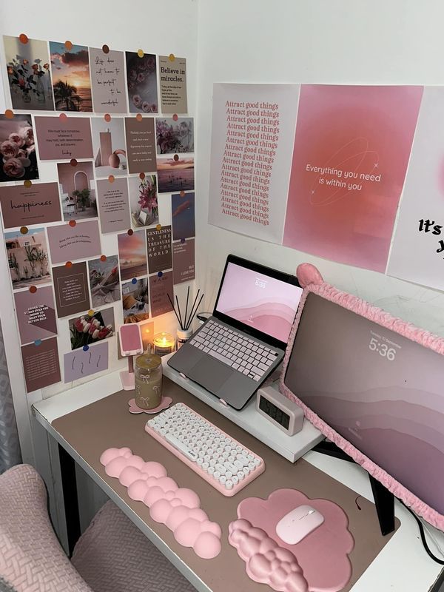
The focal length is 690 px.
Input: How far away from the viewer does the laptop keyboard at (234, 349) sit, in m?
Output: 1.7
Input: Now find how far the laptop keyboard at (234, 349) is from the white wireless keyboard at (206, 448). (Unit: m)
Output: 0.3
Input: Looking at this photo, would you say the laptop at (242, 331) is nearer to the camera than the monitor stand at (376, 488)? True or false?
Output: false
